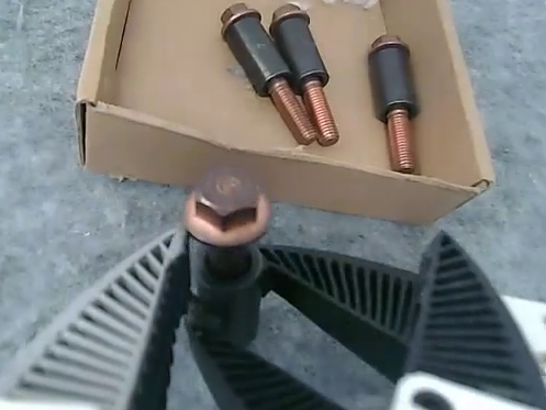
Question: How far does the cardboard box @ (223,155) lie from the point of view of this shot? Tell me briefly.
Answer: Roughly 17.2 centimeters.

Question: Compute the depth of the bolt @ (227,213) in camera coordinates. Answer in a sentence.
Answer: The depth is 10.6 centimeters.

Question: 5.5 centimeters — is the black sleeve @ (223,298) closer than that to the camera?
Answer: No

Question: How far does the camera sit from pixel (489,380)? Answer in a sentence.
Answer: The camera is 8.3 centimeters from pixel (489,380).

